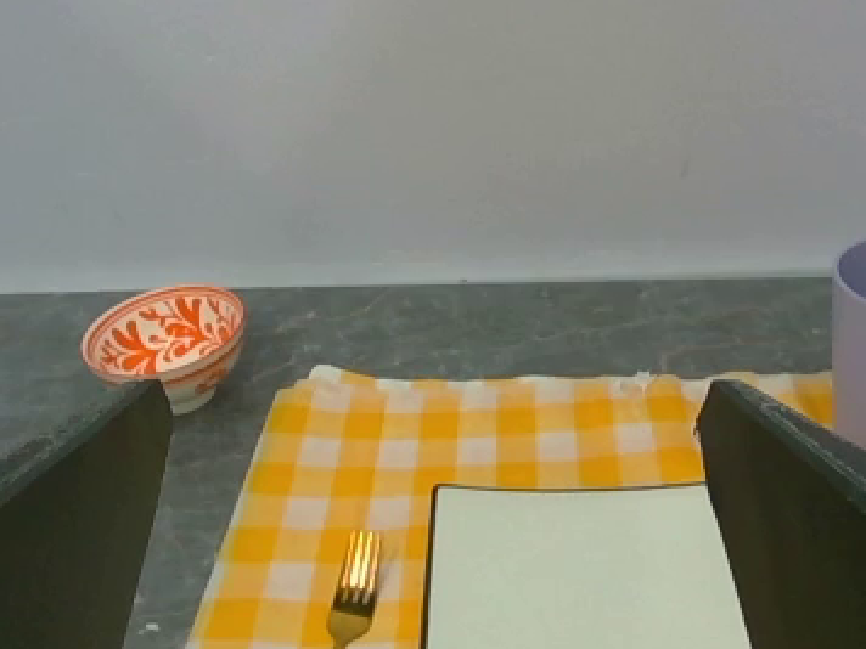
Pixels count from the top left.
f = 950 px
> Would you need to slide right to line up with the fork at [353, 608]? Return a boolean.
false
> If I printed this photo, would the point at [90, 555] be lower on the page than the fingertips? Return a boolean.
true
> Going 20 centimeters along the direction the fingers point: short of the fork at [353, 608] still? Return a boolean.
false
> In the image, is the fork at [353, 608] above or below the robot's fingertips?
below
